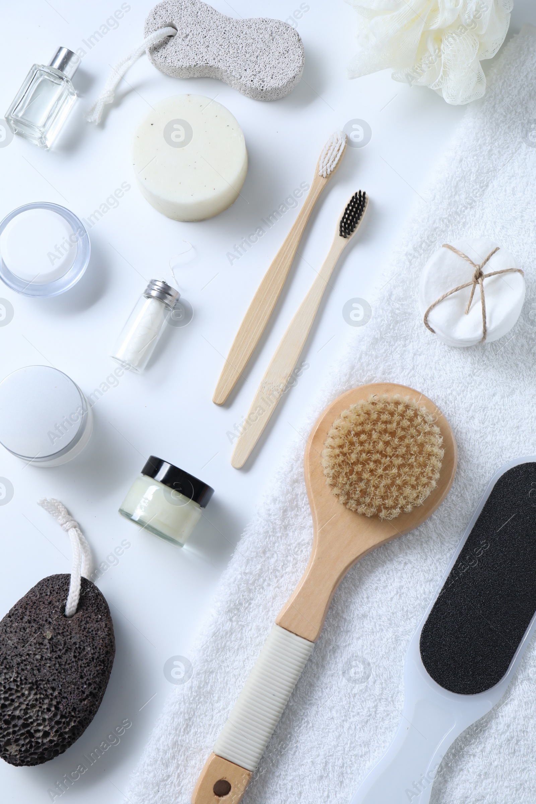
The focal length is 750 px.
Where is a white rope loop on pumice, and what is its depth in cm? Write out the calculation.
Pixel: (76, 551)
Endpoints: (58, 500), (75, 613)
Size in pixels = sqrt((75 - 58)^2 + (613 - 500)^2) = 114 px
Real size ≈ 7.0 cm
Depth = focal length * real size / size in pixels = 750 * 7.0 / 114 = 46.1 cm
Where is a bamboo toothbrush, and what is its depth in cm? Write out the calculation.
Pixel: (295, 337)
Endpoints: (236, 467), (363, 192)
Size in pixels = sqrt((363 - 236)^2 + (467 - 192)^2) = 303 px
Real size ≈ 19.3 cm
Depth = focal length * real size / size in pixels = 750 * 19.3 / 303 = 47.8 cm
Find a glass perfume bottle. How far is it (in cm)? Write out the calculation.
Pixel: (44, 99)
Endpoints: (25, 138), (69, 50)
Size in pixels = sqrt((69 - 25)^2 + (138 - 50)^2) = 98 px
Real size ≈ 6.3 cm
Depth = focal length * real size / size in pixels = 750 * 6.3 / 98 = 48.2 cm
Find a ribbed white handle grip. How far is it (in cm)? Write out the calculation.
Pixel: (264, 698)
Endpoints: (233, 760), (294, 633)
Size in pixels = sqrt((294 - 233)^2 + (760 - 633)^2) = 141 px
Real size ≈ 8.3 cm
Depth = focal length * real size / size in pixels = 750 * 8.3 / 141 = 44.1 cm
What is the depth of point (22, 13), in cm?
49.4
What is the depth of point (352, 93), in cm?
50.1
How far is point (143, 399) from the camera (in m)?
0.48
